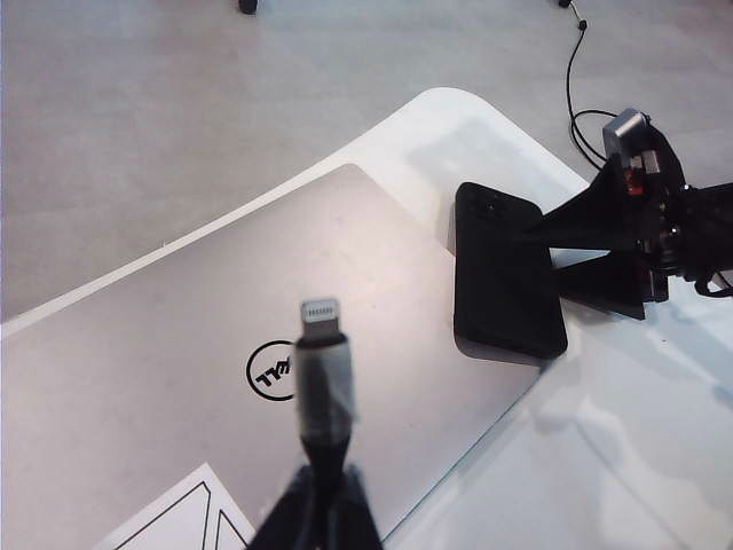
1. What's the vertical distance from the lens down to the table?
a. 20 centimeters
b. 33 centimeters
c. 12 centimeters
b. 33 centimeters
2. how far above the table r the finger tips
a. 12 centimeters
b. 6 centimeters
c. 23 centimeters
c. 23 centimeters
